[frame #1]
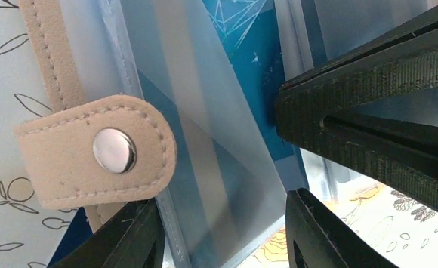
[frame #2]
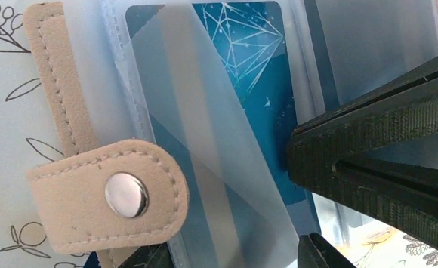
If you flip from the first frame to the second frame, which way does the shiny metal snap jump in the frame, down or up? Down.
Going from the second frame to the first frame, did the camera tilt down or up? Down.
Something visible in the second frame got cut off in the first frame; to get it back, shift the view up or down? Up.
